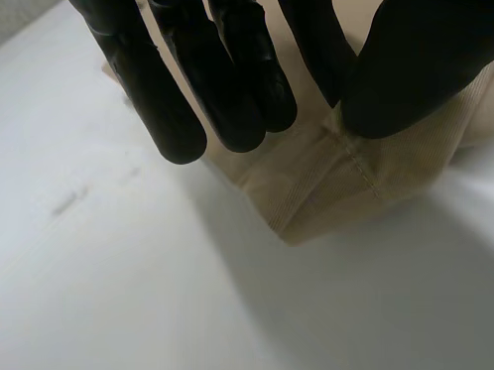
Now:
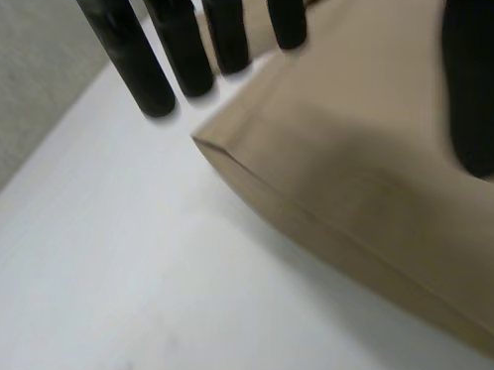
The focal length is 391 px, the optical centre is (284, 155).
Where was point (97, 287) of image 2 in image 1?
[74, 123]
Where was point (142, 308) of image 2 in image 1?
[112, 143]
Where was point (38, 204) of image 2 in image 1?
[37, 55]
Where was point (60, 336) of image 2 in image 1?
[25, 161]
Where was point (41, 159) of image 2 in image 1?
[51, 17]
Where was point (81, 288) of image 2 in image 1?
[58, 123]
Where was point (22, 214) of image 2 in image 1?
[20, 61]
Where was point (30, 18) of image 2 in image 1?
out of view
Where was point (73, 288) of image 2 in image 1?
[51, 123]
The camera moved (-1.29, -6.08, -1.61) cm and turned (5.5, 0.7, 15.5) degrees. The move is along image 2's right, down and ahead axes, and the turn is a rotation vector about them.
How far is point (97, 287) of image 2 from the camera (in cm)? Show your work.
In image 1: (74, 123)
Lens distortion: small
With the camera's turn undone = (74, 123) rotated by (-5.5, -0.7, -15.5) degrees = (71, 219)
Shift in y = 219 − 287 = -68 px
Pixels from centre = 219 − 155 = 64 px
Depth = (focal length × move down − pixels from centre × move ahead) ÷ shift = (391 × (-6.08) − 64 × (-1.61)) ÷ (-68) = (-2377.28 − (-103.04)) ÷ (-68) = -2274.24 ÷ (-68) = 33.4 cm
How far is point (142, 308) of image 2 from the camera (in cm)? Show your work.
In image 1: (112, 143)
Lens distortion: small
With the camera's turn undone = (112, 143) rotated by (-5.5, -0.7, -15.5) degrees = (113, 228)
Shift in y = 228 − 308 = -80 px
Pixels from centre = 228 − 155 = 73 px
Depth = (focal length × move down − pixels from centre × move ahead) ÷ shift = (391 × (-6.08) − 73 × (-1.61)) ÷ (-80) = (-2377.28 − (-117.53)) ÷ (-80) = -2259.75 ÷ (-80) = 28.2 cm
